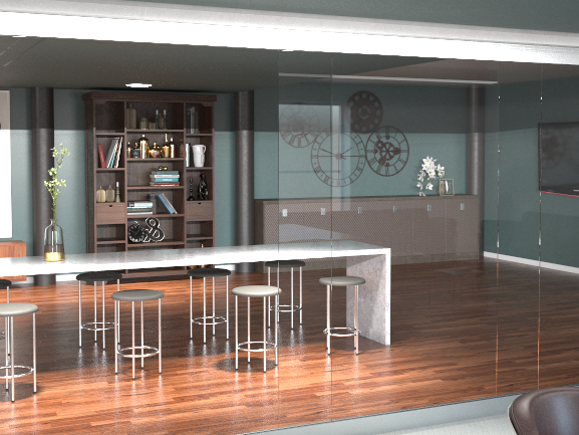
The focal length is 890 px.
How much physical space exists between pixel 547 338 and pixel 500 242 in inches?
24.9

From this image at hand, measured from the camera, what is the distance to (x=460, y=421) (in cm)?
465

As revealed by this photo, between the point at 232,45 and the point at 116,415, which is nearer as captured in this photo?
the point at 232,45

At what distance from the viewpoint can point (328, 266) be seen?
431 cm

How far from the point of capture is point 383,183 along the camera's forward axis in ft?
14.4

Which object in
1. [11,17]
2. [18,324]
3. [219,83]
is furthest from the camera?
[219,83]

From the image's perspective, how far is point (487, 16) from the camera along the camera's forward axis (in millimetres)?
4088

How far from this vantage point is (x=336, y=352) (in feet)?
14.3

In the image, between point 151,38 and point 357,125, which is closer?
point 151,38

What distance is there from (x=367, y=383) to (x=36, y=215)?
5708mm

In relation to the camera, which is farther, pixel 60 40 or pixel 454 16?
pixel 60 40

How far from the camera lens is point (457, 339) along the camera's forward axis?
183 inches

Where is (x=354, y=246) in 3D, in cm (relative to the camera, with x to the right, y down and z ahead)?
(32, 14, 435)

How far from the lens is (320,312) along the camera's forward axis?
431 centimetres

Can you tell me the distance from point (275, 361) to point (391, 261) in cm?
170

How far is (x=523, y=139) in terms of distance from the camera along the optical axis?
186 inches

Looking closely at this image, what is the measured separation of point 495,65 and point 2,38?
2734mm

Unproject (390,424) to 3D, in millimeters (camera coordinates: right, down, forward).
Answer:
(509, 1036, 4487)

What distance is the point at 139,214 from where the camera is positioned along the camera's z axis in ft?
31.0

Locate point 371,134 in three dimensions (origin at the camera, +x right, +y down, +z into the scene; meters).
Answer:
(0.40, -0.41, 4.35)

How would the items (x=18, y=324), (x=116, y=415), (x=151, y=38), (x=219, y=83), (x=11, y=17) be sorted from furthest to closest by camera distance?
1. (x=219, y=83)
2. (x=18, y=324)
3. (x=116, y=415)
4. (x=151, y=38)
5. (x=11, y=17)

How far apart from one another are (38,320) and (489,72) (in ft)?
14.7

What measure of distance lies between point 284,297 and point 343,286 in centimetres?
31
